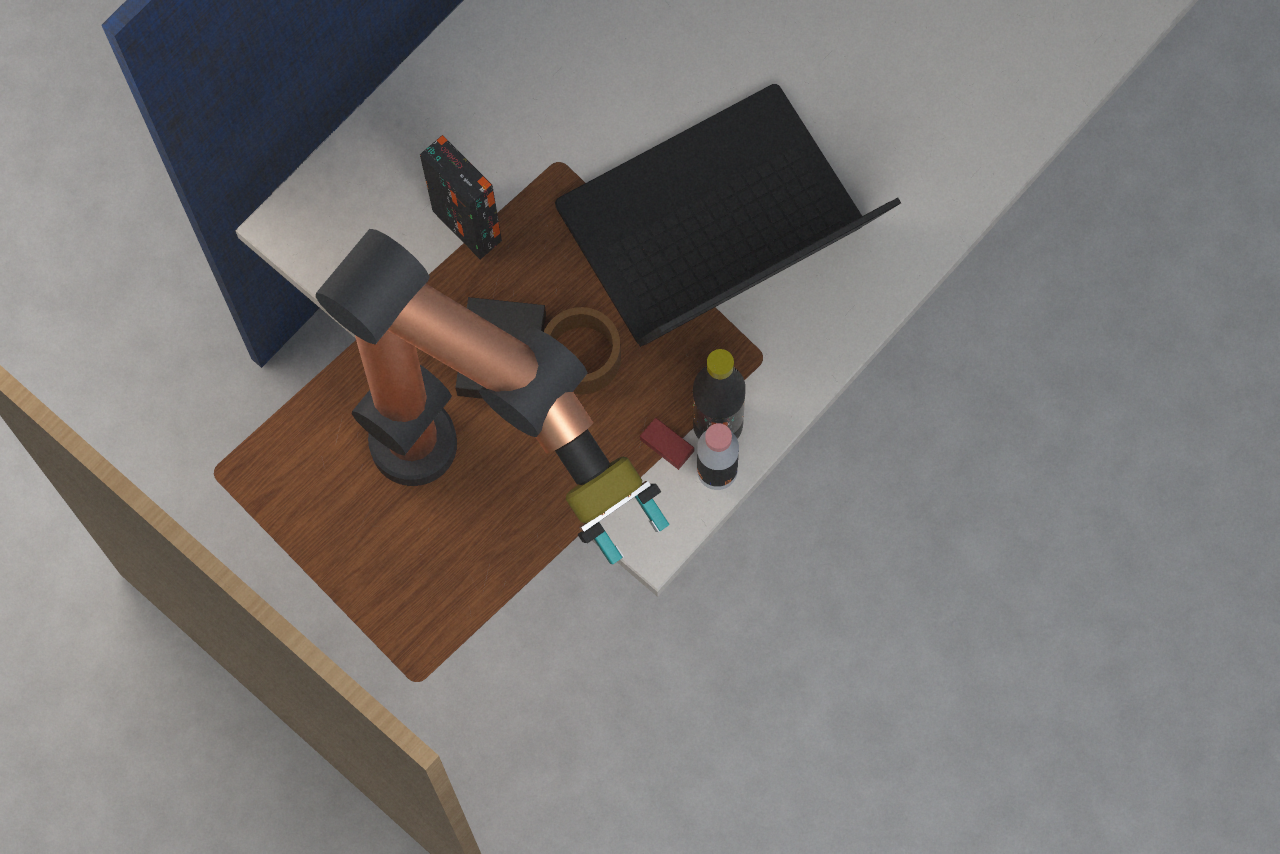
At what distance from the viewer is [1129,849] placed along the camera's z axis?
3.910 meters

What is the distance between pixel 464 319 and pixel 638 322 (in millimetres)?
554

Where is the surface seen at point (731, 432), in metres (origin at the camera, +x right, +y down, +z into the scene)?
(0.105, 0.006, 3.306)

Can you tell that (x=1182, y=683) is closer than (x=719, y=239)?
No

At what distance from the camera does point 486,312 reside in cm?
342.5

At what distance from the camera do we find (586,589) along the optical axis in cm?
402.9

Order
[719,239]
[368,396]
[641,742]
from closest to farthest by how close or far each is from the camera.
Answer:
[368,396]
[719,239]
[641,742]

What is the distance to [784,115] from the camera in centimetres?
351.8

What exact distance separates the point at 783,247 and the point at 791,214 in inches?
1.74

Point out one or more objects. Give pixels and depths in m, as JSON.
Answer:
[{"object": "bottle", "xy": [719, 395], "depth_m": 3.248}]

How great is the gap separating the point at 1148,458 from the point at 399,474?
1.229 metres

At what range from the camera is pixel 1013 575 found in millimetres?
4027

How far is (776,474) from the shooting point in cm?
407.5

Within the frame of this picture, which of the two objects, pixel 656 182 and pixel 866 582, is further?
pixel 866 582

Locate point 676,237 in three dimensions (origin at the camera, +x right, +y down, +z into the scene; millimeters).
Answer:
(44, -229, 3471)

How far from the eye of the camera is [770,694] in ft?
13.061

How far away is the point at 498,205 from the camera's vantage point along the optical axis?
11.489 ft

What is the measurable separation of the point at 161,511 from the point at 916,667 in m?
1.345
